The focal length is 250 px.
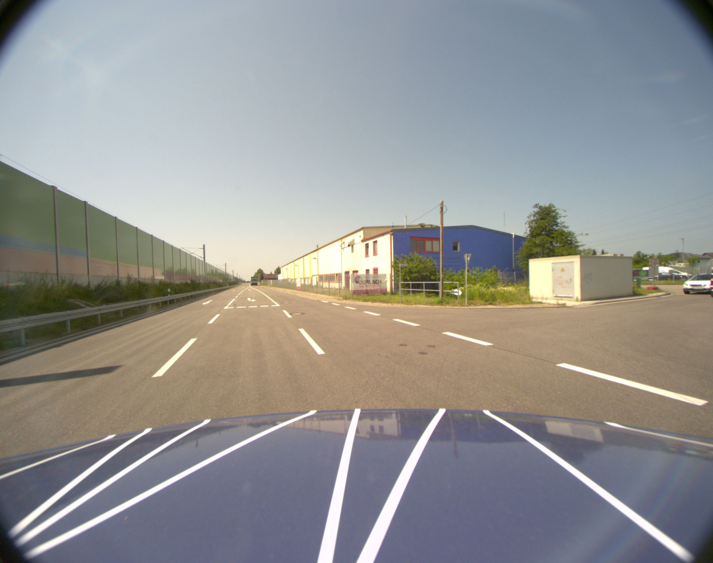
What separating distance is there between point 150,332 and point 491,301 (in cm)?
1767

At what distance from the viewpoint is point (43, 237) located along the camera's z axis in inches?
485

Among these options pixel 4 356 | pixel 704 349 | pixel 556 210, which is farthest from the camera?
pixel 556 210

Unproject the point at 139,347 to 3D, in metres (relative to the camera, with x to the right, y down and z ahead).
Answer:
(-5.99, 1.72, 6.87)

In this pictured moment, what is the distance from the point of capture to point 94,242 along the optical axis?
1635 centimetres

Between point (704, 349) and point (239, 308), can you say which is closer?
point (704, 349)

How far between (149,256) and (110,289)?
11.4 m

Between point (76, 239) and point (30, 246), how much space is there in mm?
3435

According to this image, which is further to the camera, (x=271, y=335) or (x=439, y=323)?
(x=439, y=323)

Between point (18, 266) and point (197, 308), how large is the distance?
7.82 metres

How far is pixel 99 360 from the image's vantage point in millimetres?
5796

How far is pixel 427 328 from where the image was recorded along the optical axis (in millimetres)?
9113

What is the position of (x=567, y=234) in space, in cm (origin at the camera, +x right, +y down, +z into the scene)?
(2249, -537, 2684)

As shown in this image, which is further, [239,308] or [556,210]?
[556,210]

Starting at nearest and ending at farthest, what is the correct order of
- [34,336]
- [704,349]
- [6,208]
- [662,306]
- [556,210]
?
1. [704,349]
2. [34,336]
3. [6,208]
4. [662,306]
5. [556,210]

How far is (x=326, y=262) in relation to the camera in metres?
47.7

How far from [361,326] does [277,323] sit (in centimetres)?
357

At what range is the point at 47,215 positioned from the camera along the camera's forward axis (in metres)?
12.6

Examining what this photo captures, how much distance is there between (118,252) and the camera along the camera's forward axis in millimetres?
19222

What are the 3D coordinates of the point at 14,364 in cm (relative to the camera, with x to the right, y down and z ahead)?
(-799, 188, 583)

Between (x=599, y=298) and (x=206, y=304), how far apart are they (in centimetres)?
2856

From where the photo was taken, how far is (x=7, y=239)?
10.4 metres

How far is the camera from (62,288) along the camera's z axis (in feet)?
43.2
